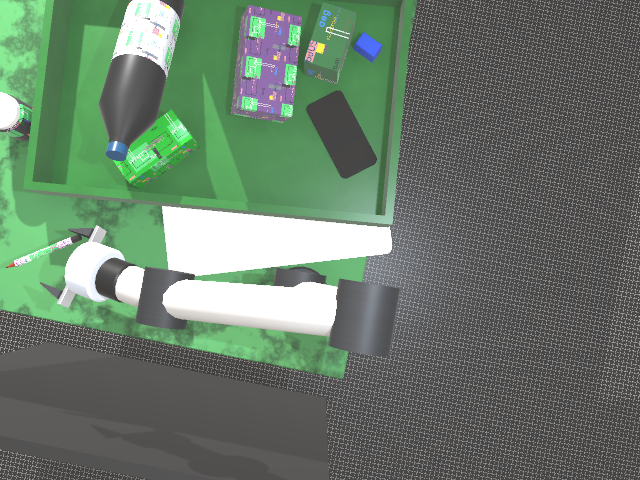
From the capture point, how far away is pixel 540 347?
1876 millimetres

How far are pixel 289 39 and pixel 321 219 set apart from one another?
0.991ft

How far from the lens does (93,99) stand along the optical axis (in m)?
1.150

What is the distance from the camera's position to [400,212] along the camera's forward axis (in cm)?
189.5

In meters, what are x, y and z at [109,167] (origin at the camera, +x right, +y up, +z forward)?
(-0.364, 0.125, 1.144)

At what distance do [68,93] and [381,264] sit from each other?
1.012 meters

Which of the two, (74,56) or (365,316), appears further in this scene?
(74,56)

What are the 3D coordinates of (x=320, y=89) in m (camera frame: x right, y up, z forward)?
(0.001, 0.262, 1.151)

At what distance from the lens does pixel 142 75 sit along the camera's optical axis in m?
1.003

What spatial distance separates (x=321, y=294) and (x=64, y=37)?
2.280ft

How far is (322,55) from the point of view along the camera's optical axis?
1076 mm

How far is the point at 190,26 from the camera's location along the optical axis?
1.156m

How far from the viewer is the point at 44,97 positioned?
1085 mm

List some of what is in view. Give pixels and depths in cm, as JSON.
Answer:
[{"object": "box", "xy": [329, 43], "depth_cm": 107.6}, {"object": "block", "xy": [368, 47], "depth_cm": 112.0}]

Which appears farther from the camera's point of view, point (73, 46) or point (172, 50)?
point (73, 46)

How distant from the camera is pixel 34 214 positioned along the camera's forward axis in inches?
45.05

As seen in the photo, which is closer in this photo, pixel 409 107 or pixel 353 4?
pixel 353 4

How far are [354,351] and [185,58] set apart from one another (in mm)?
660
